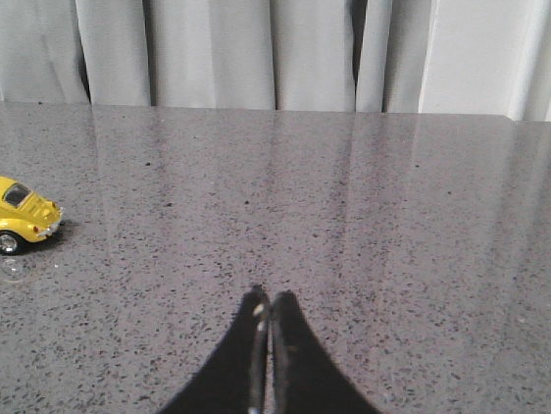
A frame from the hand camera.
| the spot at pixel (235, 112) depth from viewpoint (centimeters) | 62 |
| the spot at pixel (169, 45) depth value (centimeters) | 62 |
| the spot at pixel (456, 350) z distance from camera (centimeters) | 24 |
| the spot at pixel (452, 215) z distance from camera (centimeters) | 37 |
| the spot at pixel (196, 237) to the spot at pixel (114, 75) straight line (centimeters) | 38 |
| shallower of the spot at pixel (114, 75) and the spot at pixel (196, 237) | spot at pixel (196, 237) |
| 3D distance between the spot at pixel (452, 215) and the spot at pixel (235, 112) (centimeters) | 34 |
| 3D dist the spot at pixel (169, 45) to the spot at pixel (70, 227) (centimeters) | 36 |
